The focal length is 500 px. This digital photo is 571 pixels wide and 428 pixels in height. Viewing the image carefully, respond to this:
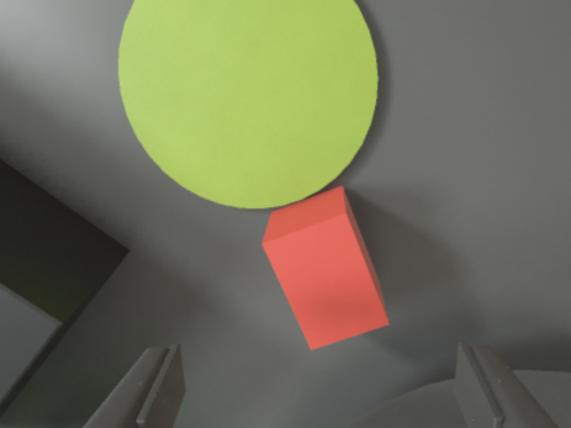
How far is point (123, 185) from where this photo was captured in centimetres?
19.1

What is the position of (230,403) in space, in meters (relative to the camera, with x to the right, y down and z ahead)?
(-0.024, 0.084, 0.220)

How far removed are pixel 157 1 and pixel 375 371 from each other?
0.162 metres

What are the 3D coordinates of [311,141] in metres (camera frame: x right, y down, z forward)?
(0.009, -0.025, 0.177)

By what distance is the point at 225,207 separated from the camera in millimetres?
191

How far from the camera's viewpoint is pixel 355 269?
0.161 m

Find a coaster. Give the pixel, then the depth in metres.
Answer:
(248, 73), 0.171 metres

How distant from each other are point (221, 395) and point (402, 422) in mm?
79

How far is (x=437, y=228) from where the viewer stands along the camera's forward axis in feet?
0.616

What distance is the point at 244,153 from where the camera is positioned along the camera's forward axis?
180 mm

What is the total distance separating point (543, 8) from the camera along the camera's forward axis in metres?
0.161

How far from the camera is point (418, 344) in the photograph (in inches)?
8.05

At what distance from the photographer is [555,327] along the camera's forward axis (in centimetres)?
19.7

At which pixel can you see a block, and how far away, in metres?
[324, 268], 0.161 metres
